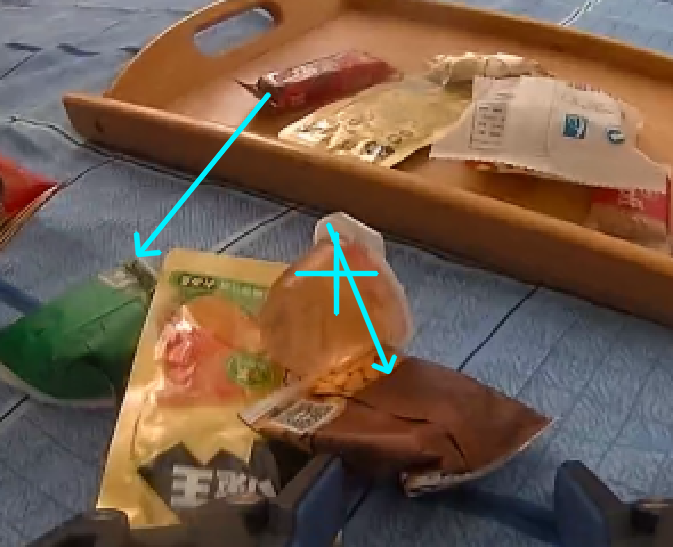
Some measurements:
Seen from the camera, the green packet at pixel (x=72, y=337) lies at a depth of 0.191 m.
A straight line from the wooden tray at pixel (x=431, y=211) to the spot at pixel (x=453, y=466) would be 0.114 m long.
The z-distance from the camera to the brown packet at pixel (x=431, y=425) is 0.161 m.
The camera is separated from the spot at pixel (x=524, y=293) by 0.230 m.
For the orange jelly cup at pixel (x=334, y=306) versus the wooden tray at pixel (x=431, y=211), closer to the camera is the orange jelly cup.
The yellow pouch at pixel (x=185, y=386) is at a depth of 0.181 m.
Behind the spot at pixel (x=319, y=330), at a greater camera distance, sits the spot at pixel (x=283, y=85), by 0.145 m.
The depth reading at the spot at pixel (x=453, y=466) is 0.153 m.
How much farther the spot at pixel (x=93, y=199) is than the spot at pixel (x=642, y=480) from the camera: 0.131 m.
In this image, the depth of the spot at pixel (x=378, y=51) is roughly 0.410 m.
